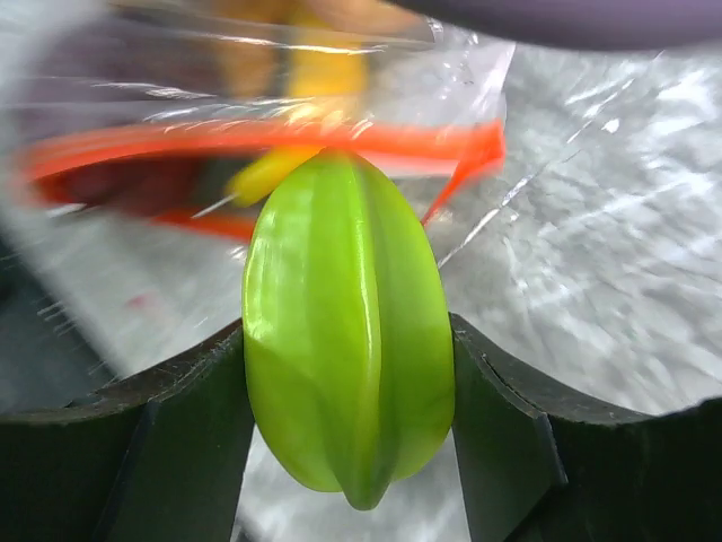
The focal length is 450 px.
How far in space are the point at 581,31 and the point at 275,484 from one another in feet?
0.853

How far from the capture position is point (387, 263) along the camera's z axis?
0.115m

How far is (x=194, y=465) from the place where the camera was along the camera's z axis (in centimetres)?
8.9

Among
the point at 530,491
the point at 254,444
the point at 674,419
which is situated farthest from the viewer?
the point at 254,444

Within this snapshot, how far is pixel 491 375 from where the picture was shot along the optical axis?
93mm

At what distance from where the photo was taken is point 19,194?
0.242 m

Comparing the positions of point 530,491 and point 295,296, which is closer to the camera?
point 530,491

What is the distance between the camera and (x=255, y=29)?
22.2 centimetres

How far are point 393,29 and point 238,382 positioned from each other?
18.5cm

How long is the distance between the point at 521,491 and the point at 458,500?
0.145m

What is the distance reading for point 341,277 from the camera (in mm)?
110

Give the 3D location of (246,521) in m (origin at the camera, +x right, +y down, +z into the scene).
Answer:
(-0.060, 0.122, 0.212)

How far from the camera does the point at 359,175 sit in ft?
0.404

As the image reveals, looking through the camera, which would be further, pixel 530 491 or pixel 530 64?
pixel 530 64

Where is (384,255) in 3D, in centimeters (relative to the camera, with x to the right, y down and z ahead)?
(0.4, -0.3, 11.5)

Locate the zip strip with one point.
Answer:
(260, 141)

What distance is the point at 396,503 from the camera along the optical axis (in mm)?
203

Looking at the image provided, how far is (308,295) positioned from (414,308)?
2.8 centimetres
